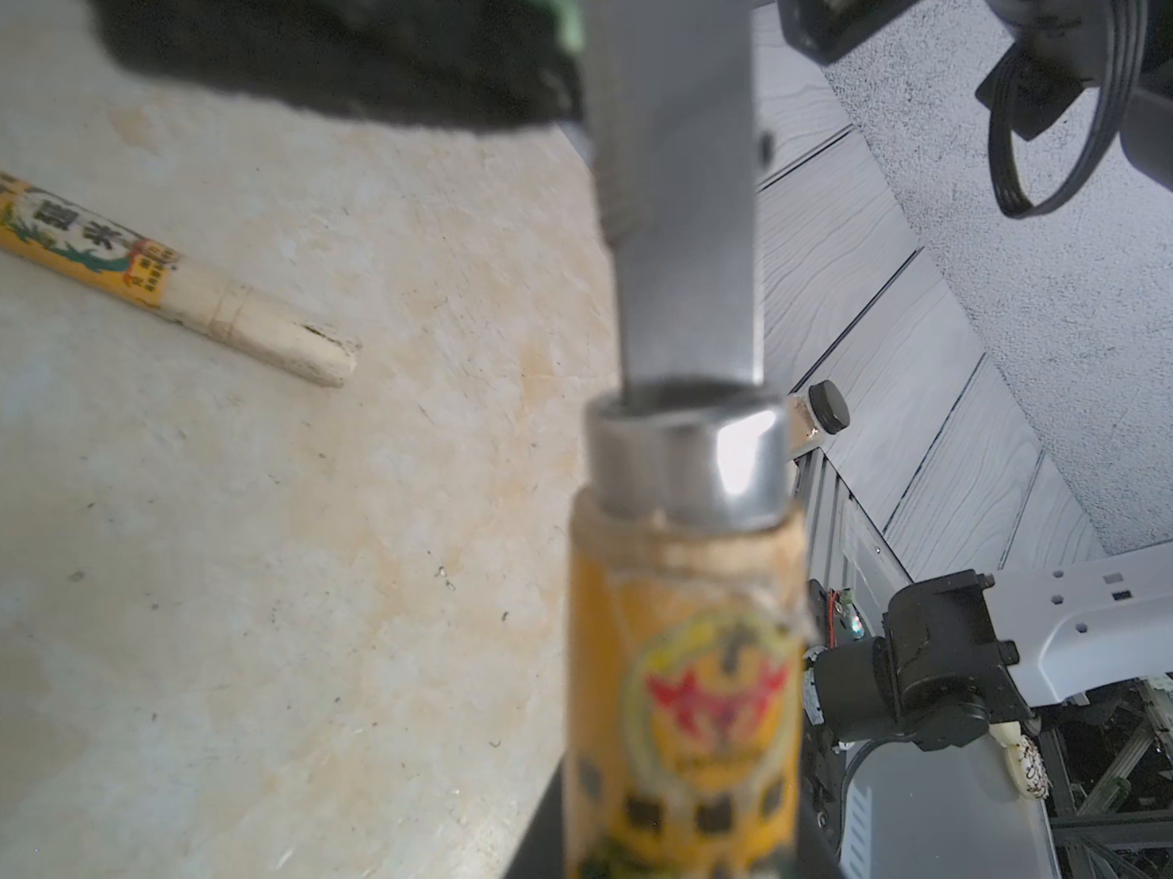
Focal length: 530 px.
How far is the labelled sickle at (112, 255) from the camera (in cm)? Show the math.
Physical size ≈ 2.2 cm
Edges: (98, 288), (126, 227)
Size in the image = √((126 − 98)² + (288 − 227)²) = 67 px
Distance from the camera = focal length × physical size / size in the image = 530 × 2.2 / 67 = 17.4 cm
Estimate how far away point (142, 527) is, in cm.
17.3
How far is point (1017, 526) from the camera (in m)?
0.621
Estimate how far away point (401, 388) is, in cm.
26.7
